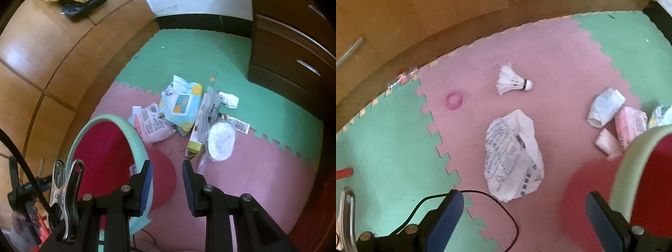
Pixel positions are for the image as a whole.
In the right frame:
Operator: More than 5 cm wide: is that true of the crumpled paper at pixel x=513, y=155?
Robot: yes
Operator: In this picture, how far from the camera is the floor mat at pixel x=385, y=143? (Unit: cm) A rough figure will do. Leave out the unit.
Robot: 36
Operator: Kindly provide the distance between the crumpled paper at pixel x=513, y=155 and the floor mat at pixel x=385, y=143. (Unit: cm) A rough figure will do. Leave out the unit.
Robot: 34
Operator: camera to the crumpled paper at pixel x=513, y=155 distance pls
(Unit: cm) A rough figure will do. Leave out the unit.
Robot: 34
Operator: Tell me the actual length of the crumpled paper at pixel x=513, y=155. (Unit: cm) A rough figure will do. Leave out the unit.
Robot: 16
